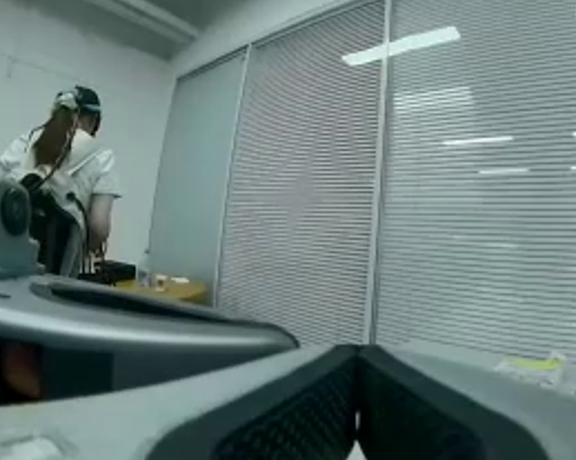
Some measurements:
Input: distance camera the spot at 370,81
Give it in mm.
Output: Close to 1503 mm.
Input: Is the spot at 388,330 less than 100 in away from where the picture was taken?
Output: yes
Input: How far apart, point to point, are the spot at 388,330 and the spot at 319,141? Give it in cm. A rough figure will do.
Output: Around 99 cm, point to point.
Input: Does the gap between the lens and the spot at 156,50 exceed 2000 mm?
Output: yes
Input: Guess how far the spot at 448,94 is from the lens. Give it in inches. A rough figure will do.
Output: It's roughly 48 in from the lens.
